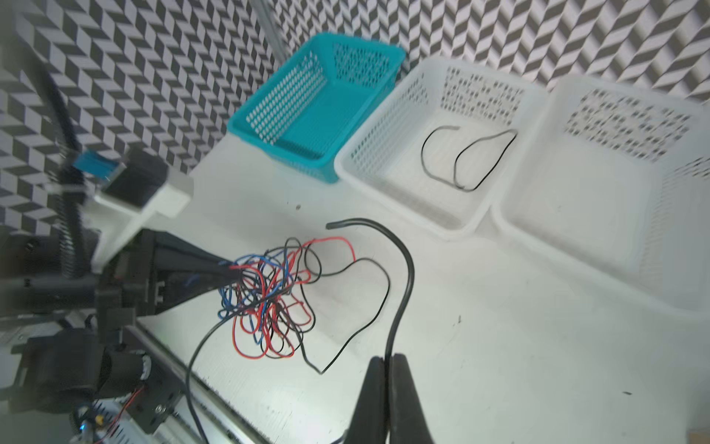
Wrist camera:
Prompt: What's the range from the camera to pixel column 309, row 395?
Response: approx. 15.1 inches

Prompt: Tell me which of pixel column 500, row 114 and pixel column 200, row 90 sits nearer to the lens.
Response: pixel column 500, row 114

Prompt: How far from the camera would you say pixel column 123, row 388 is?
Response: approx. 14.9 inches

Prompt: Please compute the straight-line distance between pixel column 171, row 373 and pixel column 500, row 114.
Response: approx. 30.6 inches

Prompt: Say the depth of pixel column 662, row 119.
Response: approx. 15.3 inches

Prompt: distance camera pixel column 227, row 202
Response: approx. 24.3 inches

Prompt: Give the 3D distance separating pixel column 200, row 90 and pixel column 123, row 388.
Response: approx. 24.5 inches

